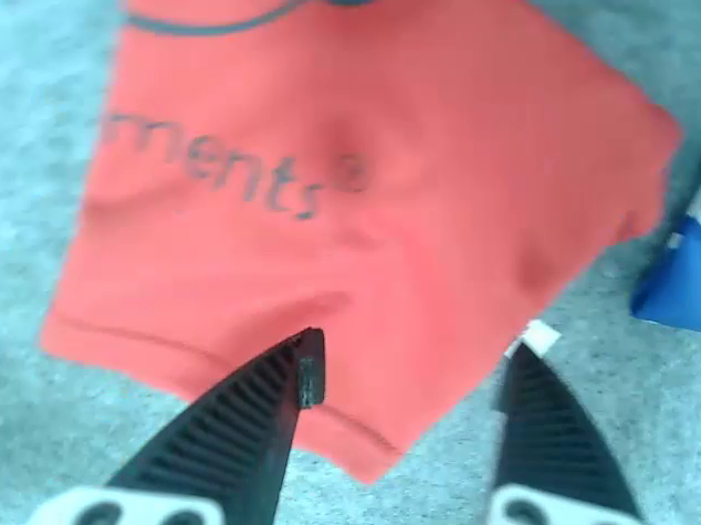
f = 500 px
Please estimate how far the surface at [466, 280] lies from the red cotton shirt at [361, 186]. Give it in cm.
4.9 centimetres
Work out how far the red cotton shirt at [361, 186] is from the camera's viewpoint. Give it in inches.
6.3 inches
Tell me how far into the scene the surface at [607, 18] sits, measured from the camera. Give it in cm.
14.0 centimetres
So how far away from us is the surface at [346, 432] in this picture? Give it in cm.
19.8 centimetres
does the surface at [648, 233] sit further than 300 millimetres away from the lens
nope
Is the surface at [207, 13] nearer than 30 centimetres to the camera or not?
yep
